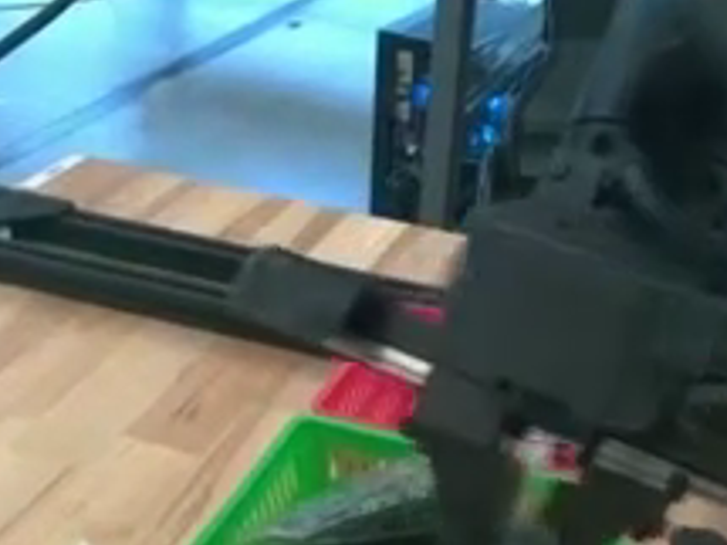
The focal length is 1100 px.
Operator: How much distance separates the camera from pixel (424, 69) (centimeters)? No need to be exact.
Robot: Roughly 250 cm.
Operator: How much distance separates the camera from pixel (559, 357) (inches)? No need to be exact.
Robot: Roughly 9 in.
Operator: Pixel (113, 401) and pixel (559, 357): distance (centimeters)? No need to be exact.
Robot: Roughly 40 cm.
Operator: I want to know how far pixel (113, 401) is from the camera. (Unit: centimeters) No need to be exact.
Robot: Roughly 59 cm.
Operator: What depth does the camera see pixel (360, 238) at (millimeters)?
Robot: Roughly 767 mm.
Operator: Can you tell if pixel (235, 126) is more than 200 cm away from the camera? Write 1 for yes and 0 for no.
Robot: 1
